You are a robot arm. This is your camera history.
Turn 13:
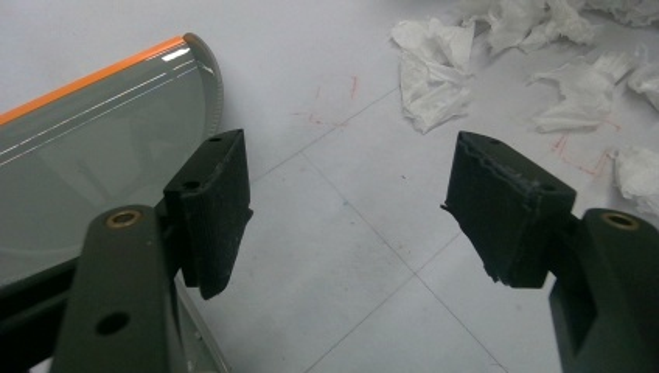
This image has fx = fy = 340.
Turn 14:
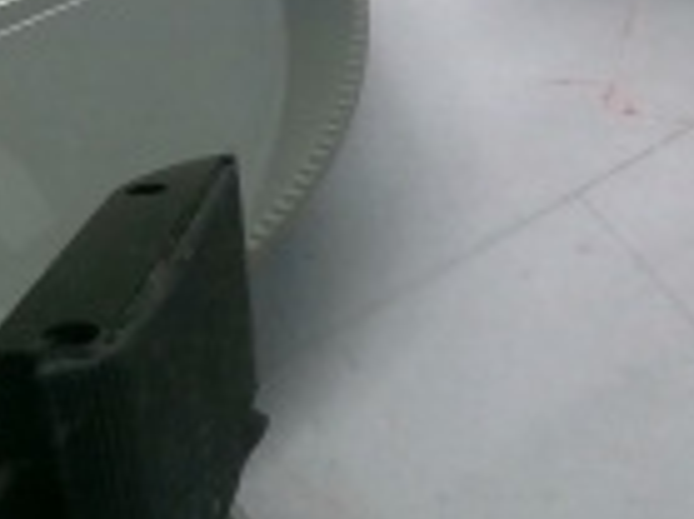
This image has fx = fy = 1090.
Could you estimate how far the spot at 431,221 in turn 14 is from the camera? about 20.6 centimetres
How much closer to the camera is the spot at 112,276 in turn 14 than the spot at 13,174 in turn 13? 10.2 centimetres
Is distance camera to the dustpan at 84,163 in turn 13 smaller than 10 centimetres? no
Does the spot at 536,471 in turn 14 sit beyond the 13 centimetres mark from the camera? yes
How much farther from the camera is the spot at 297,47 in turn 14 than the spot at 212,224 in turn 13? 14.9 centimetres
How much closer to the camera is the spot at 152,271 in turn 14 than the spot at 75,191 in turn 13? 9.6 centimetres
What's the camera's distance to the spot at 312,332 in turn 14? about 19.5 centimetres
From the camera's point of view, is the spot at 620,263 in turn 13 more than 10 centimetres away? no
